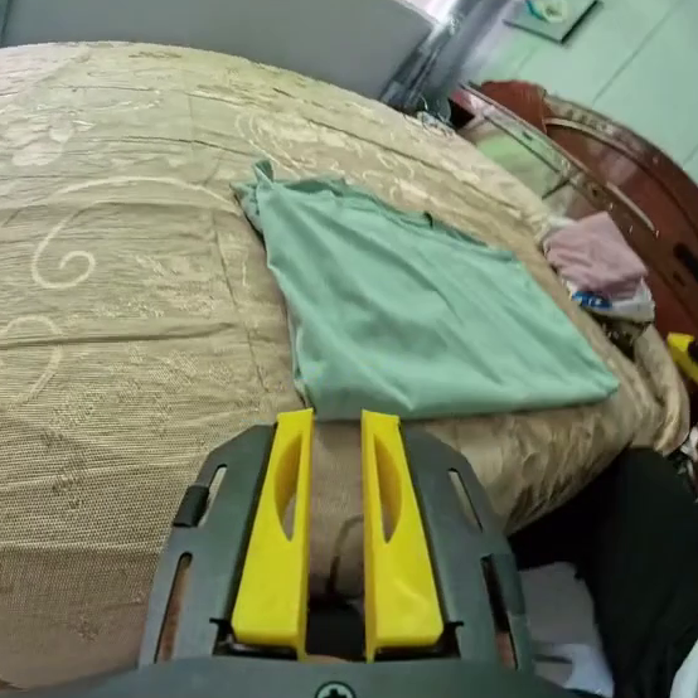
Input: How far from the camera would you say the spot at pixel [266, 347] is? A rough figure will do.
Output: 282 millimeters
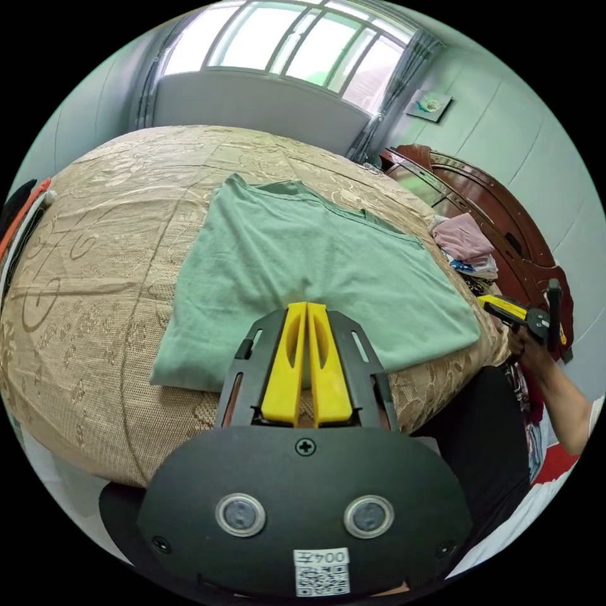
Input: How far from the camera would you say the spot at pixel [365, 281] is? A rough figure will do.
Output: 258 millimeters
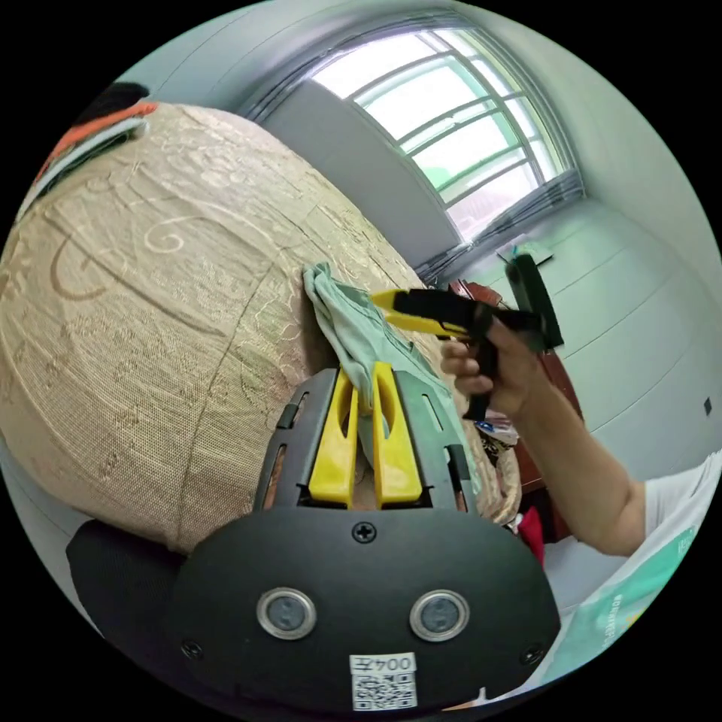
Input: How far from the camera would you say the spot at pixel [538, 261] is? A rough figure will do.
Output: 1647 millimeters
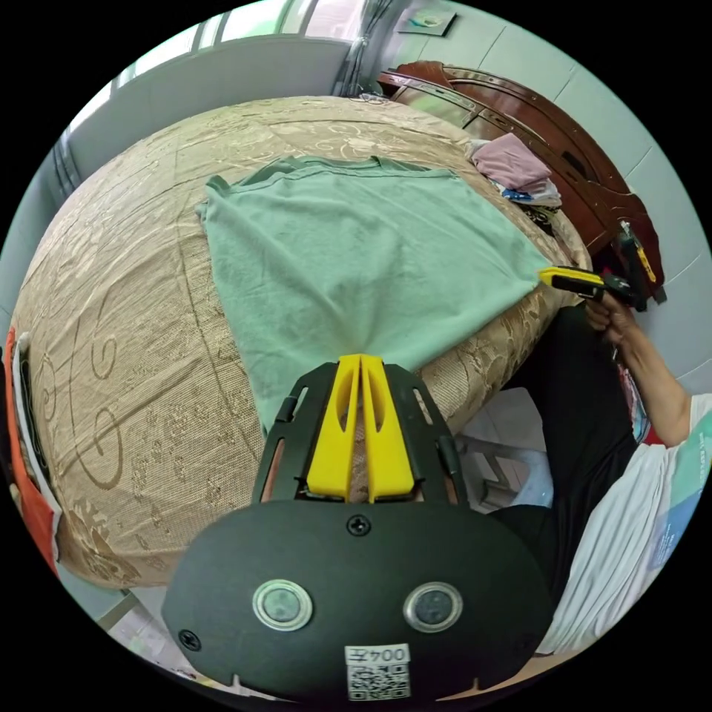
Input: How far from the camera would you say the spot at pixel [271, 195] is? A rough figure will do.
Output: 237 millimeters
